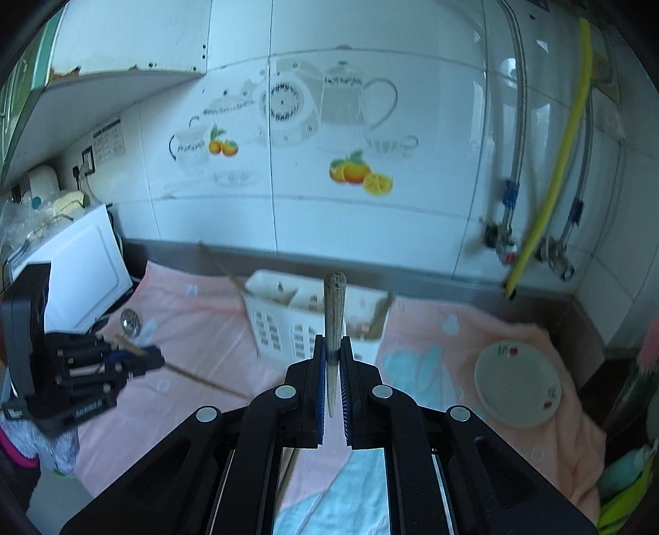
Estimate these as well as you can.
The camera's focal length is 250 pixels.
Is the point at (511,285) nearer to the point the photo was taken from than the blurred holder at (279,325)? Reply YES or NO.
NO
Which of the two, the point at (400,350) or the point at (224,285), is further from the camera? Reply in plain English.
The point at (224,285) is more distant.
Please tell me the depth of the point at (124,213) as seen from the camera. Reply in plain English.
Its depth is about 511 mm.
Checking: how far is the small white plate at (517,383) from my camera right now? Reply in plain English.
Around 326 mm.
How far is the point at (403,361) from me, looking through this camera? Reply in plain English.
Approximately 404 mm.
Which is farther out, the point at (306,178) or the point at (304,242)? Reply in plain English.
The farther one is the point at (304,242).
